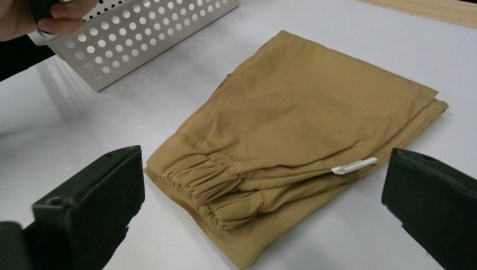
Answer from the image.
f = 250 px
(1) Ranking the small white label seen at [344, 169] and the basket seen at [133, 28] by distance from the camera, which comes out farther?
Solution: the basket
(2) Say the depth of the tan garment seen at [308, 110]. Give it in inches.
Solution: 8.7 in
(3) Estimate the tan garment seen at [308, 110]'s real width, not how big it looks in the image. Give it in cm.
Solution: 21.4 cm
